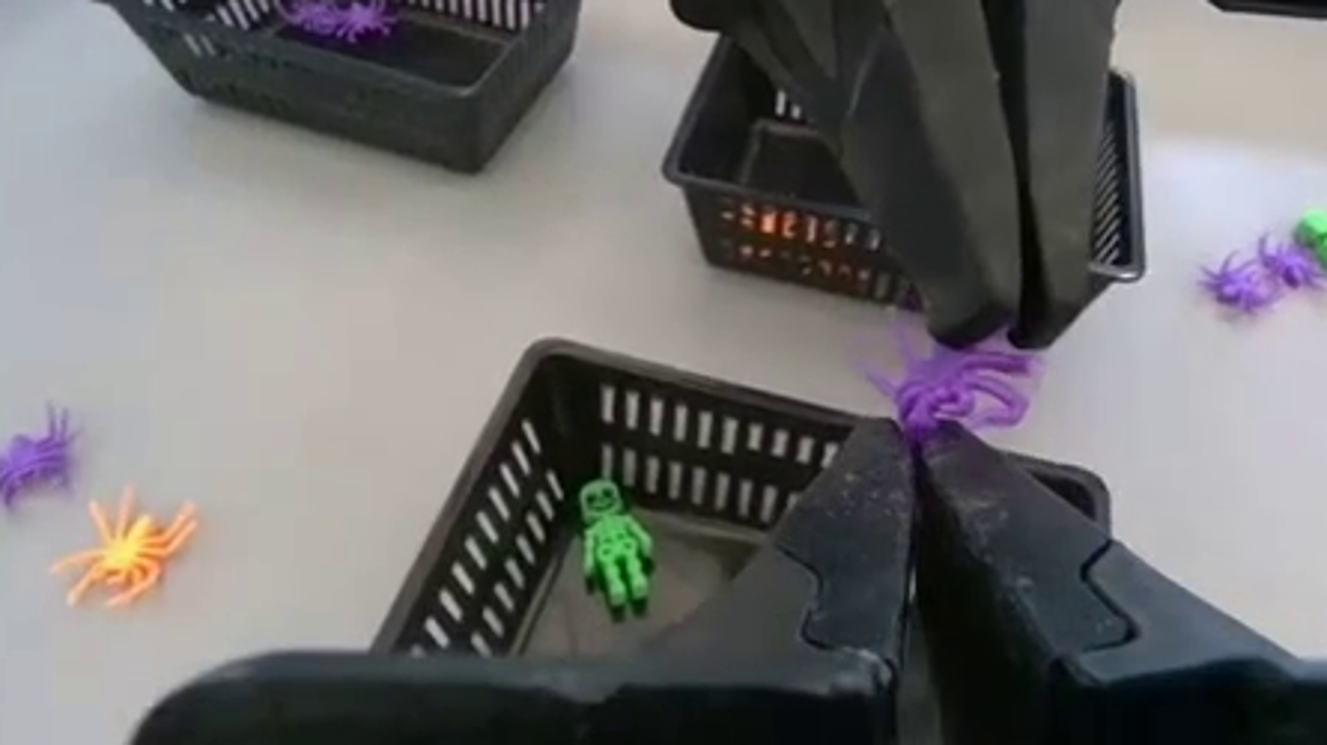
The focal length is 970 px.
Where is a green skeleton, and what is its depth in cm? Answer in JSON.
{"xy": [615, 543], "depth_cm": 26.6}
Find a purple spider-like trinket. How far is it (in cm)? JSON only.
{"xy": [34, 463], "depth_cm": 27.2}
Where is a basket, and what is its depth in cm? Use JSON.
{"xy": [424, 93], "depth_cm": 33.3}
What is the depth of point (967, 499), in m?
0.083
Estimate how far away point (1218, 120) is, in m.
0.442
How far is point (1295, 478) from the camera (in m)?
0.316
